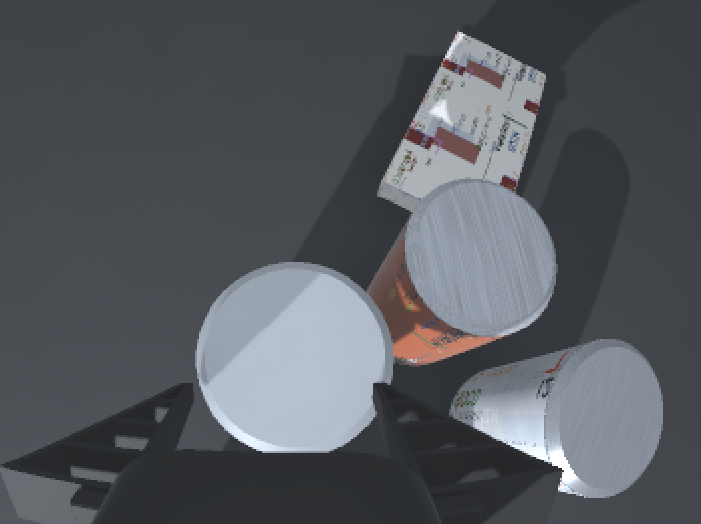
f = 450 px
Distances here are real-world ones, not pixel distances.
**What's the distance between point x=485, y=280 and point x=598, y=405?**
6.9 cm

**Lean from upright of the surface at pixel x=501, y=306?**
90 deg

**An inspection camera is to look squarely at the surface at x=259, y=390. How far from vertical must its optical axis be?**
0 deg

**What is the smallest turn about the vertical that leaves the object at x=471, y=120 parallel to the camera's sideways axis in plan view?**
64 deg

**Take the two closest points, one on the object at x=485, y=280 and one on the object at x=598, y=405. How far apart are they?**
2.2 cm

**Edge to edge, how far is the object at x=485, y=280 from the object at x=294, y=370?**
1.2 cm

